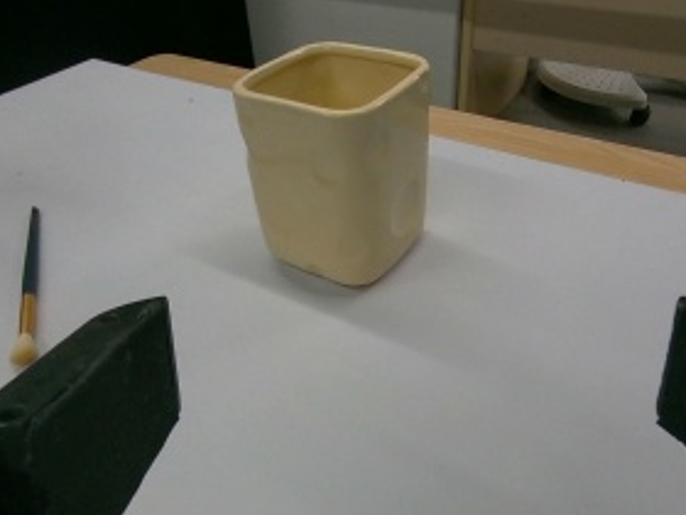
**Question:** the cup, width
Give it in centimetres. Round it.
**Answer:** 10

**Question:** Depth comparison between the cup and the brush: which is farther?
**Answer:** brush

